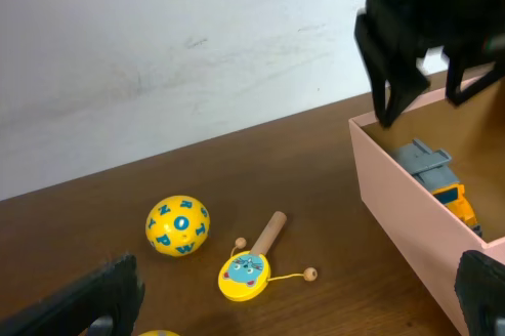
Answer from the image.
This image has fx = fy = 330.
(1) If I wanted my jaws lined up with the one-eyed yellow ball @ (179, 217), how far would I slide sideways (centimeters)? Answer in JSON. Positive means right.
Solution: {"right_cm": -12.2}
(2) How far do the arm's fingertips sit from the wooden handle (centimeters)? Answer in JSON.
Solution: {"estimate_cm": 25.8}
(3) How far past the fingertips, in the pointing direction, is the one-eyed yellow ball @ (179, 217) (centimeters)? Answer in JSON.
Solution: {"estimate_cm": 19.8}
